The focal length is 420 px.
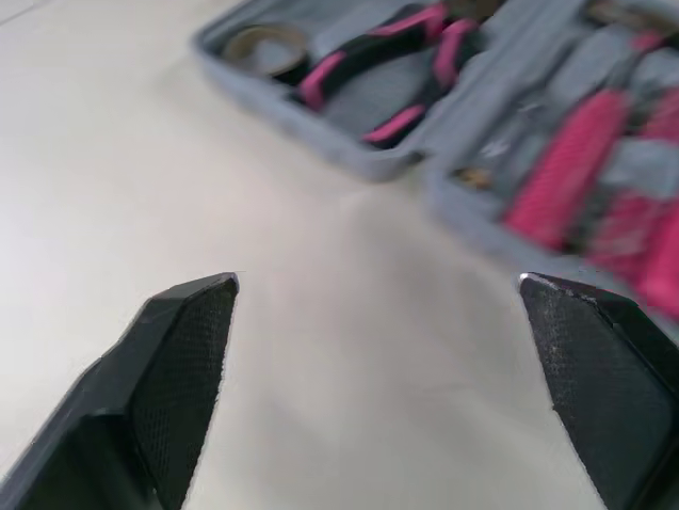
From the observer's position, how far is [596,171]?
177 mm

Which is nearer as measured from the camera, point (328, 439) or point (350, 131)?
point (328, 439)

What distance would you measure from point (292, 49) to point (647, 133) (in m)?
0.17

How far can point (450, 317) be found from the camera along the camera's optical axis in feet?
0.50

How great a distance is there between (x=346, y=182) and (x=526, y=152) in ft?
0.27

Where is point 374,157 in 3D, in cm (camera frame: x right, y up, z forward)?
(1.4, 3.9, 17.0)

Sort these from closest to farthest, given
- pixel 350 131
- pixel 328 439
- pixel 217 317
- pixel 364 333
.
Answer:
pixel 217 317 → pixel 328 439 → pixel 364 333 → pixel 350 131

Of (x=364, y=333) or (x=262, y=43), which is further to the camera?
(x=262, y=43)

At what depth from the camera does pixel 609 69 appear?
0.679ft

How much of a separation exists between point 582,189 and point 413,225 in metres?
0.07

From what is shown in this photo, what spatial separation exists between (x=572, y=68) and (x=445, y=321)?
14.9 cm

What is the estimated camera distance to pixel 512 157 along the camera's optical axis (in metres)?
0.18

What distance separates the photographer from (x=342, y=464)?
4.88 inches

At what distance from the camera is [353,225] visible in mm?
168

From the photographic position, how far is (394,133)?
0.18 m

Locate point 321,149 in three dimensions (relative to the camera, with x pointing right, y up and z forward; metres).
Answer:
(-0.008, 0.046, 0.182)

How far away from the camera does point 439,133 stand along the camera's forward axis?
0.18 m

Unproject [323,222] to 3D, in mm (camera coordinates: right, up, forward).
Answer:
(-6, 13, 168)

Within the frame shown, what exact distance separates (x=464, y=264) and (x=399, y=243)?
26 mm

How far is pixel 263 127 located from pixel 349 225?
0.06 meters

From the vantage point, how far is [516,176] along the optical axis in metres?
0.18

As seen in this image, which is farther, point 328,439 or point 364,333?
point 364,333

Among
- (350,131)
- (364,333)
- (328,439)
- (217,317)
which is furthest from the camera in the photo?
(350,131)
